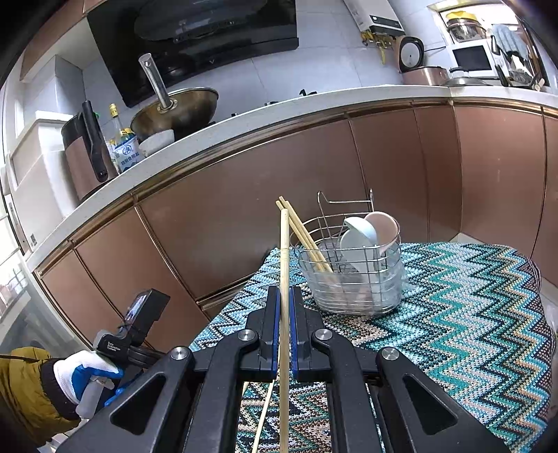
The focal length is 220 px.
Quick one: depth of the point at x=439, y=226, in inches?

29.8 inches.

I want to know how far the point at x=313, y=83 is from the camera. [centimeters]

91.3 centimeters.

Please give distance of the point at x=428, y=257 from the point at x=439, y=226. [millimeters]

599 millimeters.

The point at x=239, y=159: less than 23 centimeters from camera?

Nope.

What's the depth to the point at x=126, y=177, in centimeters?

37.1 centimeters.

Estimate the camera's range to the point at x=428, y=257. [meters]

0.326 meters.

